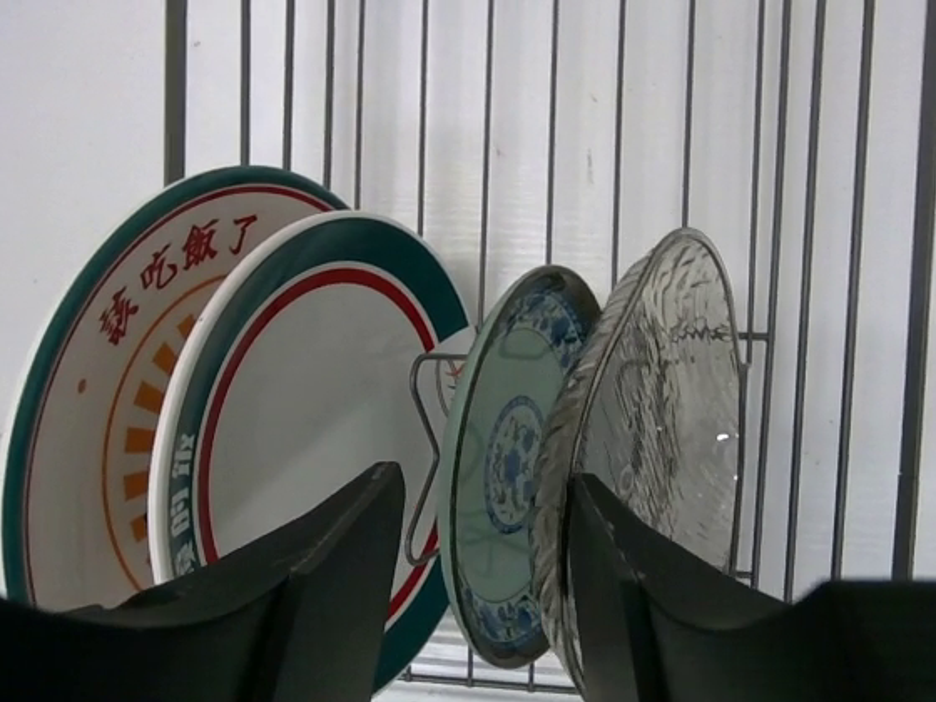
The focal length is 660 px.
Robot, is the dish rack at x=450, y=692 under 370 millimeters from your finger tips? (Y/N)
Y.
